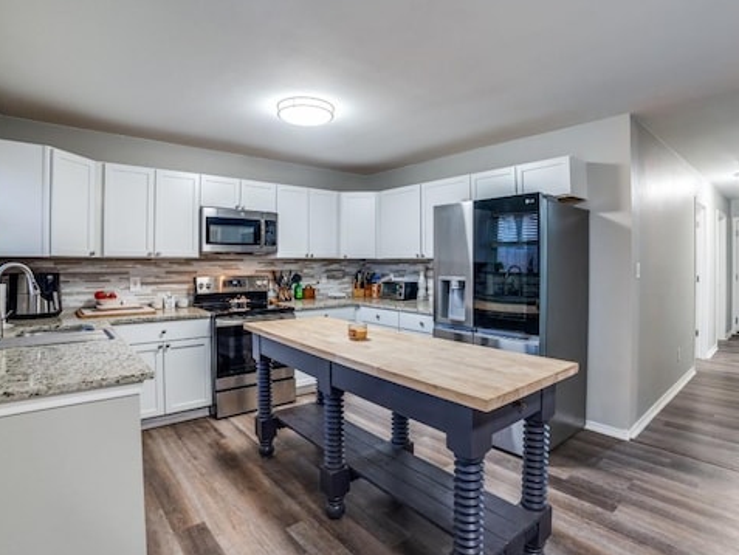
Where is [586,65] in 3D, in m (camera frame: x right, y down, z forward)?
(1.25, -1.22, 2.35)

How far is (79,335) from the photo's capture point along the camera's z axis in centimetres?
242

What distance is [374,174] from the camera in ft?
17.9

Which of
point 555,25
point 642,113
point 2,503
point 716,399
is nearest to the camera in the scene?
point 2,503

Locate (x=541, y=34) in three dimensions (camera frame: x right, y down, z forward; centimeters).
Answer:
(86, -121, 204)

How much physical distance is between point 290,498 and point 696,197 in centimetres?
550

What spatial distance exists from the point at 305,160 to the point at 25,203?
2.53 metres

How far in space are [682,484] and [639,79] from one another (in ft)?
8.21

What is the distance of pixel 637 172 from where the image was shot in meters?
3.23

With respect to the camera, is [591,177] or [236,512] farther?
[591,177]

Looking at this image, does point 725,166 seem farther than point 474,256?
Yes

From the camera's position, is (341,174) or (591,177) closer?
(591,177)

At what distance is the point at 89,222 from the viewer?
10.9 feet

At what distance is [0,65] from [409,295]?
3.72 meters

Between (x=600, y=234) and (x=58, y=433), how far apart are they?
3.53m

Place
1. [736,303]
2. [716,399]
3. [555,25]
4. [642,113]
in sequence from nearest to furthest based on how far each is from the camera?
[555,25]
[642,113]
[716,399]
[736,303]

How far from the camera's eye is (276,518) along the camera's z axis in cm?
224

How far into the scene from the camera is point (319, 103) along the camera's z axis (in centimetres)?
285

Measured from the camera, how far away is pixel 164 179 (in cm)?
372

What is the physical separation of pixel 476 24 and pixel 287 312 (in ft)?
9.44

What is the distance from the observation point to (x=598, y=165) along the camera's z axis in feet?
10.7

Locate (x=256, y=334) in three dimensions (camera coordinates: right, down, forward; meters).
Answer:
(-0.77, 0.38, 2.90)

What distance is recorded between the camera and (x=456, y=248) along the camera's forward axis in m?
3.42
